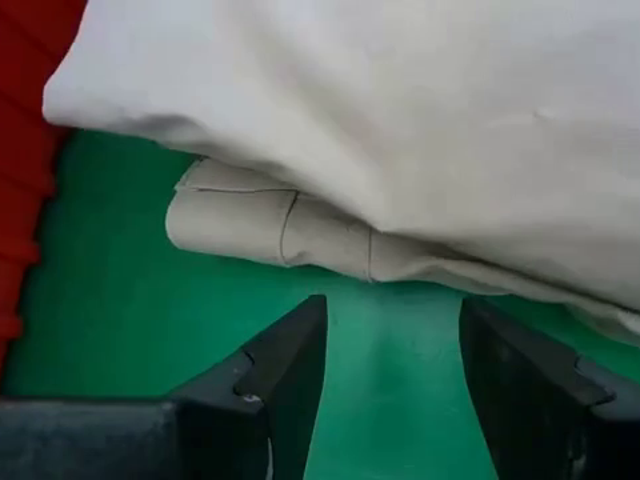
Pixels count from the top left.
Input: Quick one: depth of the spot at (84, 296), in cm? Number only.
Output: 18.6
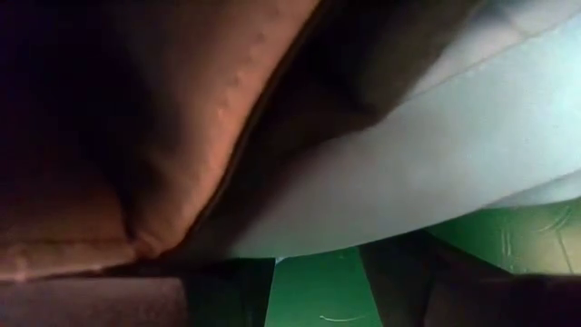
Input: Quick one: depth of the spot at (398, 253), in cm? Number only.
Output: 7.2
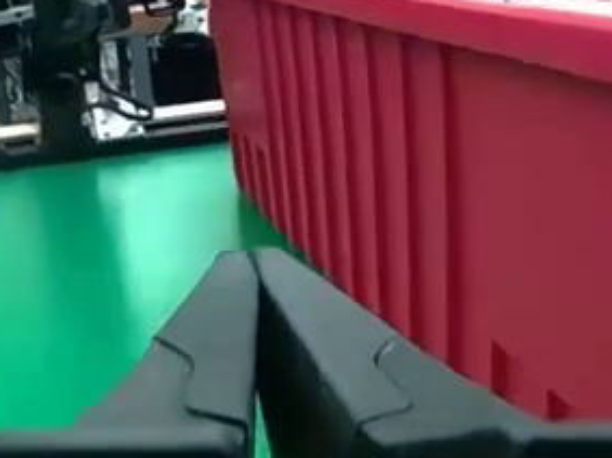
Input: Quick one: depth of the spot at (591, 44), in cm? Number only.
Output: 18.8
